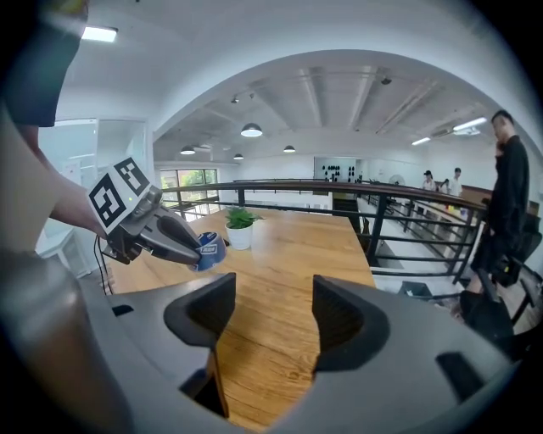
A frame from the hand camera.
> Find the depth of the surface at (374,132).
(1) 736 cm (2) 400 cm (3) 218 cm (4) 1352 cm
(2) 400 cm
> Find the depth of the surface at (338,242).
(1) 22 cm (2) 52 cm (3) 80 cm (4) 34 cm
(2) 52 cm
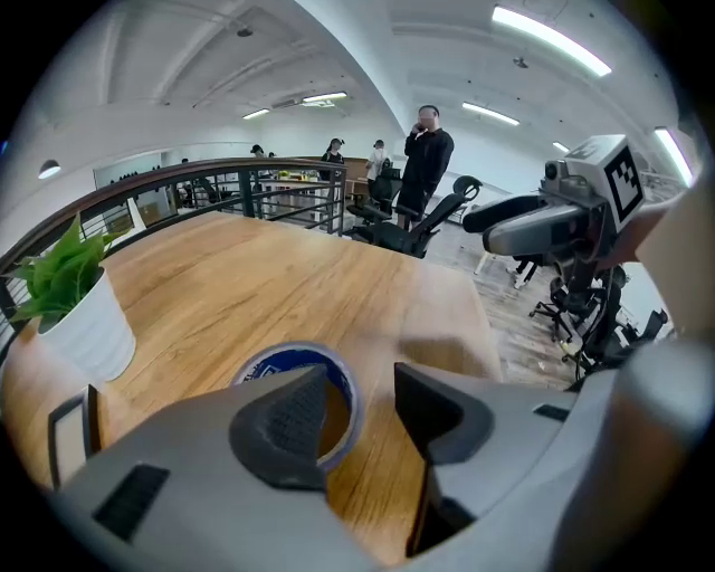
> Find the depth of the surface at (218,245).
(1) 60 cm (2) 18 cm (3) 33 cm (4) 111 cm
(3) 33 cm
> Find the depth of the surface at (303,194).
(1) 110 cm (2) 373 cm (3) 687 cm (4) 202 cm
(4) 202 cm
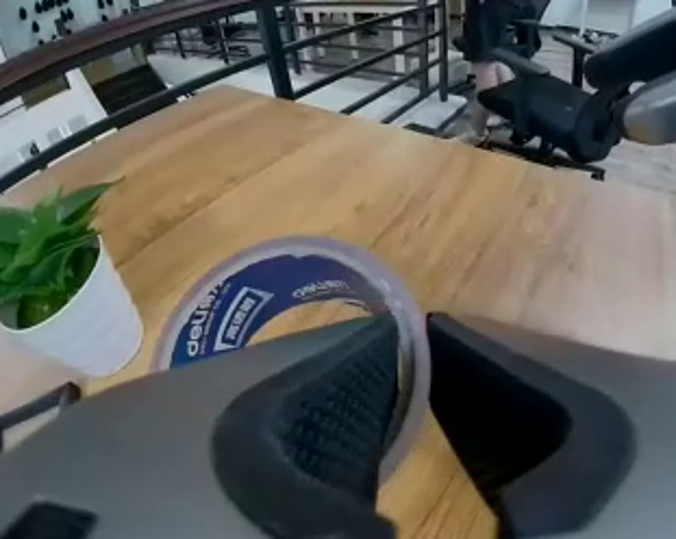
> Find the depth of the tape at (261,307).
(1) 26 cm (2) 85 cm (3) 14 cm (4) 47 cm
(3) 14 cm
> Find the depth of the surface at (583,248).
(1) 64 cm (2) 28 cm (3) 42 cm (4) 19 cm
(2) 28 cm
